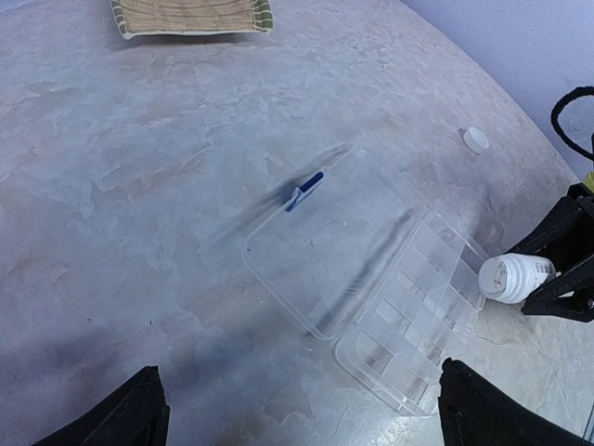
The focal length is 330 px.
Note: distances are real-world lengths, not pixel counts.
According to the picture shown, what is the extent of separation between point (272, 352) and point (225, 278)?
4.4 centimetres

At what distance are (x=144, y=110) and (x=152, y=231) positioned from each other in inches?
3.73

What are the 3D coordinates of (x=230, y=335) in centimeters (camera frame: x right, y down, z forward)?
(-3.2, 5.3, 14.8)

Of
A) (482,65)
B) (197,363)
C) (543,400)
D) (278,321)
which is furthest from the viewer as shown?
(482,65)

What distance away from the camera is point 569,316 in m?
0.169

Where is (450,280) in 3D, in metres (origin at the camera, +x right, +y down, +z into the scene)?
(0.106, 0.039, 0.210)

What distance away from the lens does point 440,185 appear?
0.259 meters

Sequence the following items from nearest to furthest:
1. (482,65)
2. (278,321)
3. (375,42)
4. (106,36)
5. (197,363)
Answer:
1. (197,363)
2. (278,321)
3. (106,36)
4. (375,42)
5. (482,65)

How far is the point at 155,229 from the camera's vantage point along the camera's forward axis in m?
0.161

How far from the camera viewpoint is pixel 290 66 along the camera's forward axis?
0.276 metres

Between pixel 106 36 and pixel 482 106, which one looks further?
pixel 482 106

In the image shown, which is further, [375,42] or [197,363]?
[375,42]

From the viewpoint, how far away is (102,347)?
0.123 m

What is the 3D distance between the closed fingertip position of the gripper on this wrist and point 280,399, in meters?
0.056

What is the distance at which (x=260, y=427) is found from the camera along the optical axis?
129 millimetres

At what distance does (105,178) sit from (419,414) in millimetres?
222

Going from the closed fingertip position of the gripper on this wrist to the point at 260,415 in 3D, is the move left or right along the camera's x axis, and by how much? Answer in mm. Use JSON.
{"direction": "left", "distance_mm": 19}

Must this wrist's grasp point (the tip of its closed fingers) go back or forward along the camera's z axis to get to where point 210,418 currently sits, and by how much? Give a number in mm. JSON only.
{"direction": "forward", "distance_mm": 30}

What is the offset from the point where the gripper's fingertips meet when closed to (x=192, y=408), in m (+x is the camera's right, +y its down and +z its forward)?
(-0.048, 0.031, 0.030)

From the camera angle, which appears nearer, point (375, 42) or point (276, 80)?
point (276, 80)

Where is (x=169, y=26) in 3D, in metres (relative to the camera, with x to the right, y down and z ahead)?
(-0.103, -0.158, 0.216)

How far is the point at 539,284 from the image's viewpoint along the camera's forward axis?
167 mm

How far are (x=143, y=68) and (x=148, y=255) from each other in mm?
160

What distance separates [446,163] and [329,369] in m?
0.218

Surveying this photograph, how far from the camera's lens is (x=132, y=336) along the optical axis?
0.131 metres

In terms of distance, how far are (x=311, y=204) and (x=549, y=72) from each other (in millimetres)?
616

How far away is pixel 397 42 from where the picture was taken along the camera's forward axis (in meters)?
0.405
